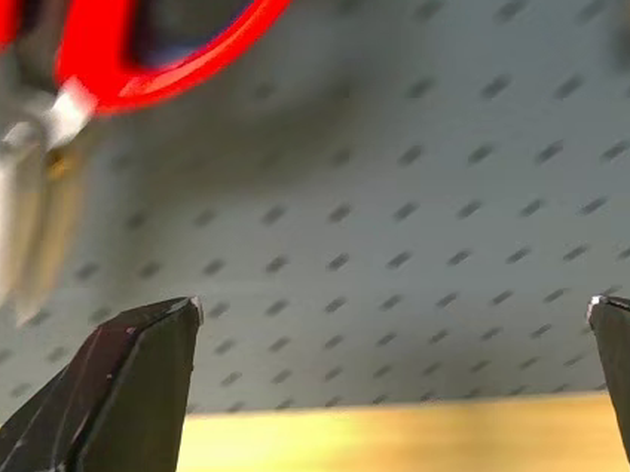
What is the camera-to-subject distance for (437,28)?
16.5 centimetres

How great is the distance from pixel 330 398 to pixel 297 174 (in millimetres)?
135

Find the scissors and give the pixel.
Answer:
(97, 12)

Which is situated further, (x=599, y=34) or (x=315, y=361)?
(x=315, y=361)

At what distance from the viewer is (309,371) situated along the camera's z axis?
271 mm

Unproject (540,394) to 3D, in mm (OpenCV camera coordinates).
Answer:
(115, 81, 287)

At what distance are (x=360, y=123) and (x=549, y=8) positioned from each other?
6.3cm

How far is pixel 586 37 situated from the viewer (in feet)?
0.549

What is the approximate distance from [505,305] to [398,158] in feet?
0.302

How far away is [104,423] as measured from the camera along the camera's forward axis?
0.067 meters

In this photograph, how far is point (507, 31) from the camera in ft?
0.545

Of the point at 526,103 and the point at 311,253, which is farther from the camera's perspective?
the point at 311,253

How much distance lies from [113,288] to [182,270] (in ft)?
0.094

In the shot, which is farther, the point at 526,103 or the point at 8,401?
the point at 8,401

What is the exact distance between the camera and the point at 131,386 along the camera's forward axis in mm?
74

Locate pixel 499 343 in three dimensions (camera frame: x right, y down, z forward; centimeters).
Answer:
(8.4, 4.9, 26.1)

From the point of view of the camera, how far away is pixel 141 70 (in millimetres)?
135

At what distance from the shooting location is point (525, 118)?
185mm
